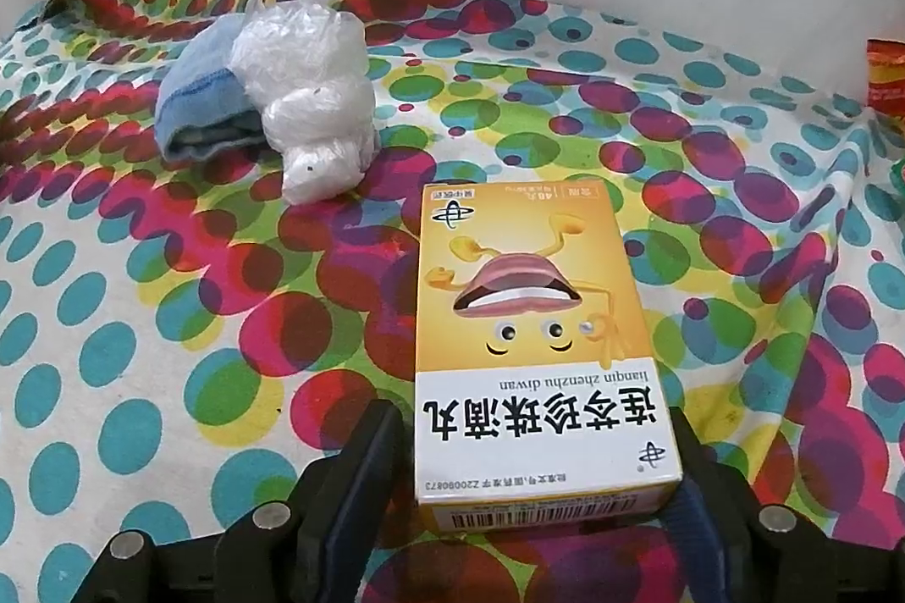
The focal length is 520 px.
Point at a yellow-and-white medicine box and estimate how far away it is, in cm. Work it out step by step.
Pixel: (528, 334)
Endpoints: (416, 362), (651, 345)
Size in the image = √((651 − 416)² + (362 − 345)²) = 236 px
Actual size ≈ 5.0 cm
Distance from the camera = focal length × actual size / size in the image = 520 × 5.0 / 236 = 11.0 cm
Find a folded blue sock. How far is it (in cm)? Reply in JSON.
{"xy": [198, 105], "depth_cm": 16.1}
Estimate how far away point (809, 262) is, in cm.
14.8
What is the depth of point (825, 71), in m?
0.26
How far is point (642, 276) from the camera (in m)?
0.16
